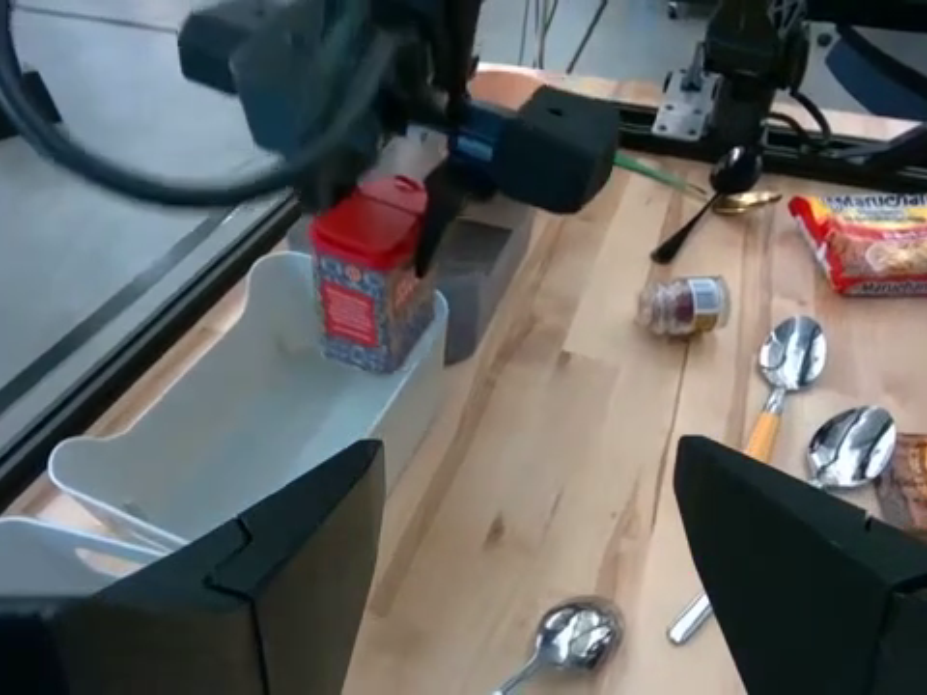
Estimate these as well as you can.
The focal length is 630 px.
Does the small spice jar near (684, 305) measure narrower than 6 centimeters?
yep
The pale plastic bin near (267, 408) is where the small spice jar has to end up. Which way does it move, left or right?
left
